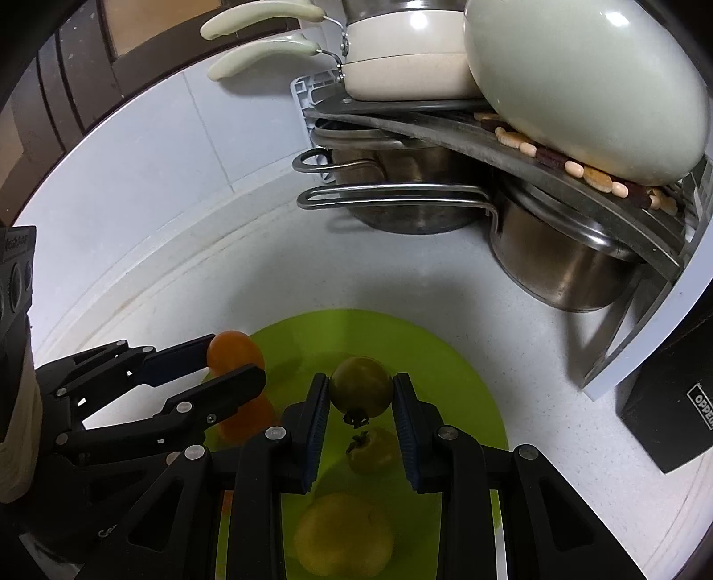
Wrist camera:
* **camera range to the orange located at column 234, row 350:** 0.137 meters.
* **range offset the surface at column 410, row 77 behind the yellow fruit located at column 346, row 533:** 0.066 meters.
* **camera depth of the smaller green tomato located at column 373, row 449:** 0.130 meters.
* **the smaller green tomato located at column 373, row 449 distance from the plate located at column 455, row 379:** 0.065 meters.
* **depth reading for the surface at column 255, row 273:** 0.285 meters.
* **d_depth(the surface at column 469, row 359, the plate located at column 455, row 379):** 0.026 meters.
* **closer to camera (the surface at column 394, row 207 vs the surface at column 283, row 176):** The surface at column 394, row 207.
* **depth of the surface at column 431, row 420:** 0.086 meters.
